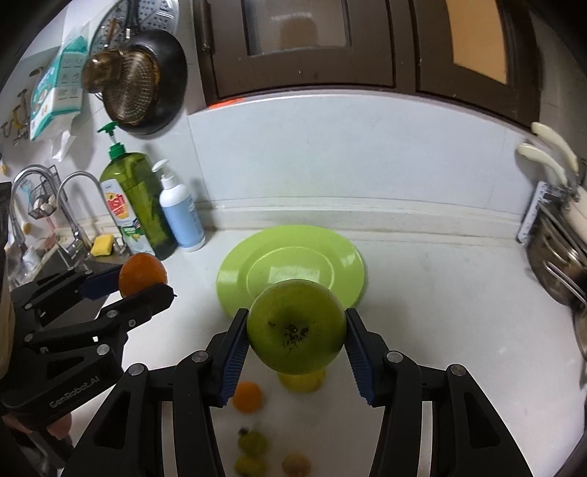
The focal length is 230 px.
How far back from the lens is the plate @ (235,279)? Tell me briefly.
It's 0.336 m away.

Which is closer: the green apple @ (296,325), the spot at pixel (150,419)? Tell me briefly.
The spot at pixel (150,419) sits closer.

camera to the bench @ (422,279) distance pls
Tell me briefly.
0.317 m from the camera.

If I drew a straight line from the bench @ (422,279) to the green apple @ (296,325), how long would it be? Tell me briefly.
Straight line: 0.299 m.

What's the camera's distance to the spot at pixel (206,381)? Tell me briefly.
Approximately 0.065 m.

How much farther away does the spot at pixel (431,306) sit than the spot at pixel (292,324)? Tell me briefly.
Depth difference is 0.183 m.

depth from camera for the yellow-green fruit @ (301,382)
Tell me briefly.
Estimated at 0.191 m.

